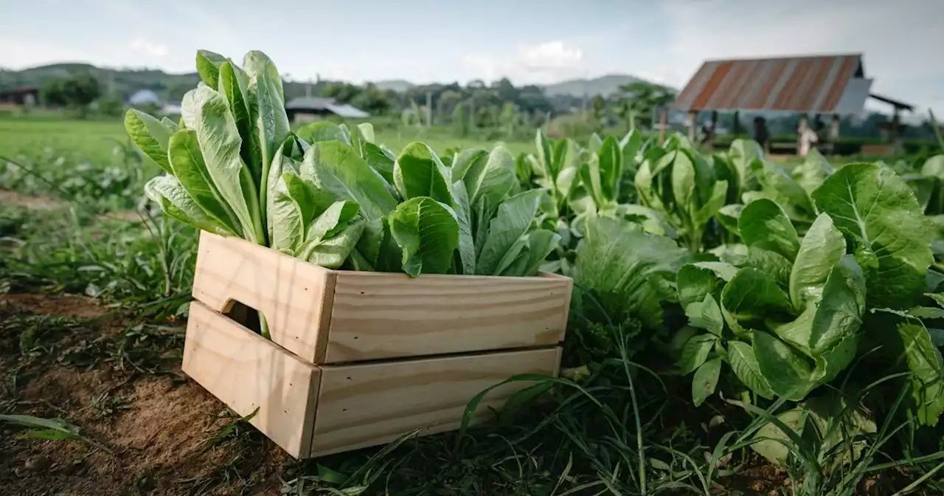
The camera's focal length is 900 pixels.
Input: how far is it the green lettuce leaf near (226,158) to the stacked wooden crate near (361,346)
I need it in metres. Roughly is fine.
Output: 0.25 m.
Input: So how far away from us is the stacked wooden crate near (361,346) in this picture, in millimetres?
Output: 915 mm.
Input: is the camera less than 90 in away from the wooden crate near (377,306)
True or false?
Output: True.
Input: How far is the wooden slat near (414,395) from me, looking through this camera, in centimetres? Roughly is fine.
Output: 97 cm.
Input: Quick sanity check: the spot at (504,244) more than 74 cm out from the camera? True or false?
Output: True.
